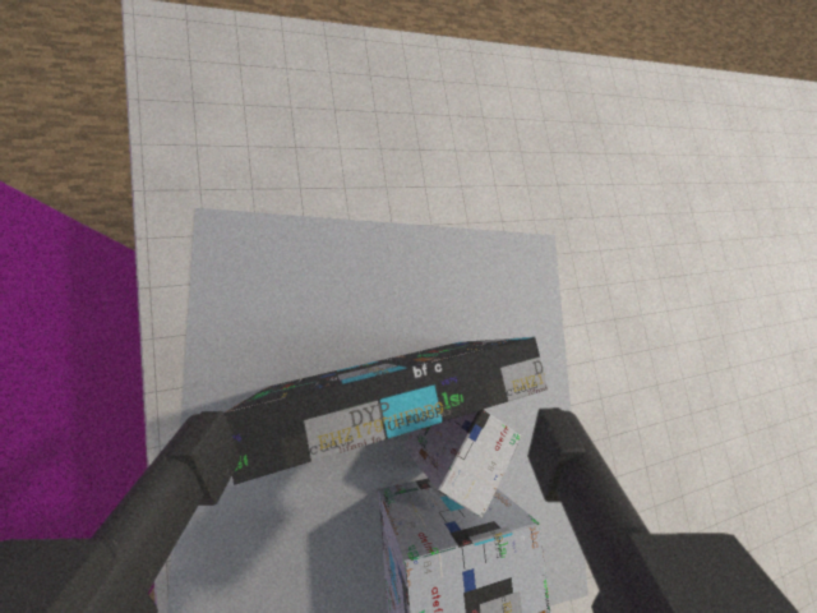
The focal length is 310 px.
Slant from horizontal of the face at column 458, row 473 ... 1 deg
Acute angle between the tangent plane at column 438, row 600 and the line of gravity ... 90 deg
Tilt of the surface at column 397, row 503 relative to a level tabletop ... 90 deg
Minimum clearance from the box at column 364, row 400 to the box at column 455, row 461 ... 0.6 centimeters
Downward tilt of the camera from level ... 74 deg
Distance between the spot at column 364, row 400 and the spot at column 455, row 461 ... 7.1 centimeters
